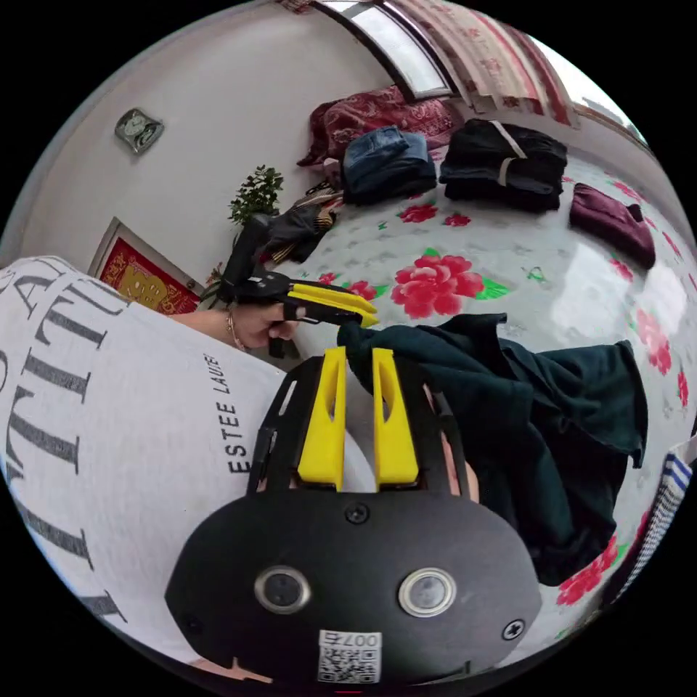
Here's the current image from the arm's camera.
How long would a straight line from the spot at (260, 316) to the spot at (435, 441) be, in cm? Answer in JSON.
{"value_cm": 24.5}
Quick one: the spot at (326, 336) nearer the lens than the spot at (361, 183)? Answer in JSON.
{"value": true}
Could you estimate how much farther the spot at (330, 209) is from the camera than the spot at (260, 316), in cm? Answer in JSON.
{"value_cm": 72.1}
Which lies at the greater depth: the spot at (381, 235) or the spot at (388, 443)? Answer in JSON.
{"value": "spot at (381, 235)"}
